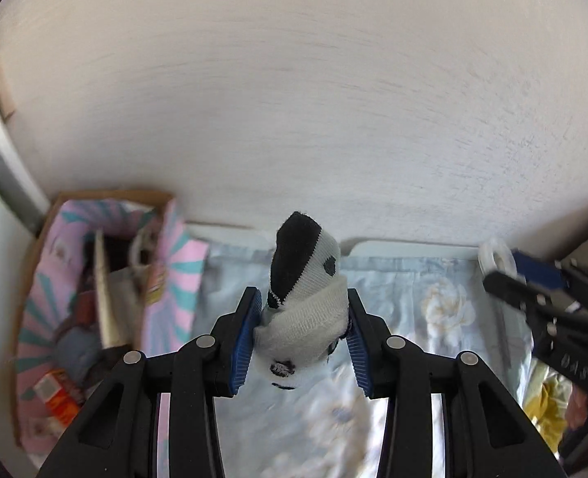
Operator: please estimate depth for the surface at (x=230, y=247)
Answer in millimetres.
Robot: Maybe 361 millimeters.
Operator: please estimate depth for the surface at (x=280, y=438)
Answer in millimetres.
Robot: Maybe 238 millimeters.
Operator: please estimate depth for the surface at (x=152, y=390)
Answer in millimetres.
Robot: Maybe 66 millimeters.
